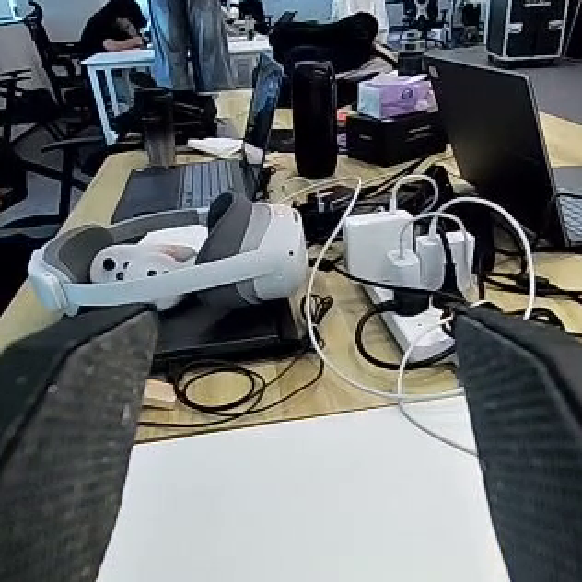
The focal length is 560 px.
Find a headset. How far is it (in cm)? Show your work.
Location: (249, 262)
Edges: (35, 293), (303, 235)
Span in the image = sqrt((303 - 35)^2 + (293 - 235)^2) = 274 px
Real span: about 29.4 cm
Distance from the camera = focal length * real span / span in the image = 560 * 29.4 / 274 = 60.1 cm
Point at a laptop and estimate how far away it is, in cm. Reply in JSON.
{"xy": [175, 188], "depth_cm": 115.1}
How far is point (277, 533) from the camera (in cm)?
39.3
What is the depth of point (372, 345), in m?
0.593
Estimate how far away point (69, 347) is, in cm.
7.3
